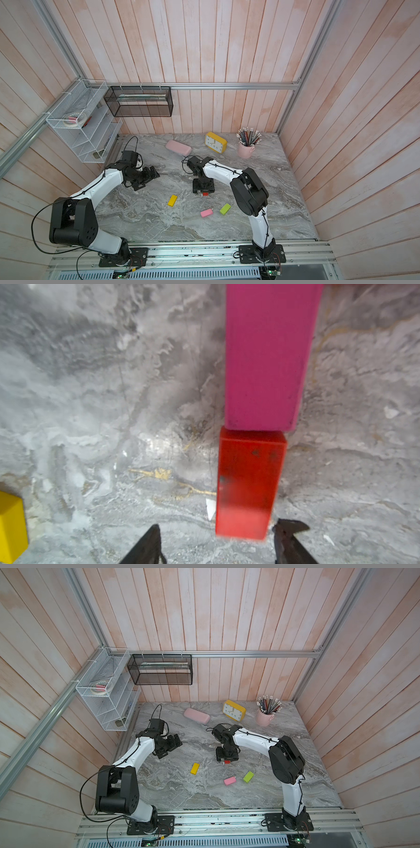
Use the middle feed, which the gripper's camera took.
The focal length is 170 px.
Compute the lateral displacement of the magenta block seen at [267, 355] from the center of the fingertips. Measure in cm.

right 1.6

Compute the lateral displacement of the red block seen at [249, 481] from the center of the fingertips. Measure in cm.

right 1.4

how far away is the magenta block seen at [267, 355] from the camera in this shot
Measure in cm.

5.8

